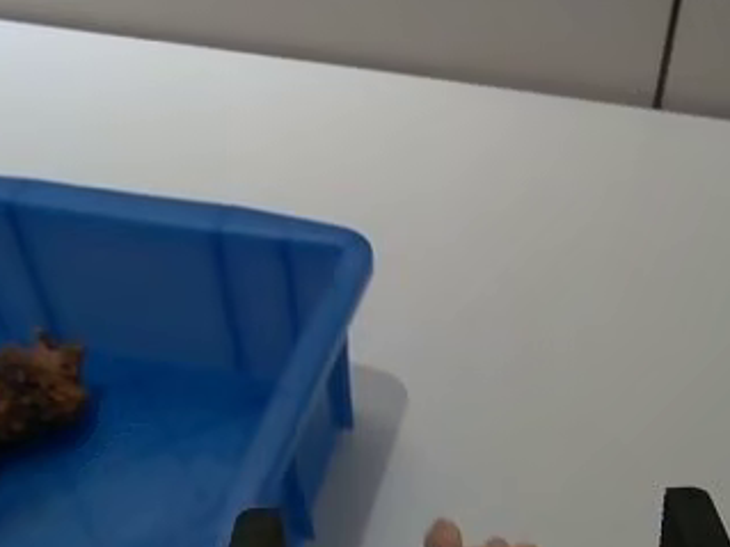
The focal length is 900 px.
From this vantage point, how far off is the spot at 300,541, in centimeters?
about 28.2 centimetres
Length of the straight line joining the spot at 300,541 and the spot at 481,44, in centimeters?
about 31.7 centimetres
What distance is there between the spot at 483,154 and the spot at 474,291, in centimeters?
about 10.4 centimetres
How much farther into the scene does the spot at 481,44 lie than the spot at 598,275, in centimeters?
about 12.3 centimetres
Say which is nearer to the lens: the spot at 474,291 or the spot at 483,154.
the spot at 474,291
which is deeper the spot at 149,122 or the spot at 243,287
the spot at 149,122
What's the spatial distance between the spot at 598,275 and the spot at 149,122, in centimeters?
about 24.9 centimetres
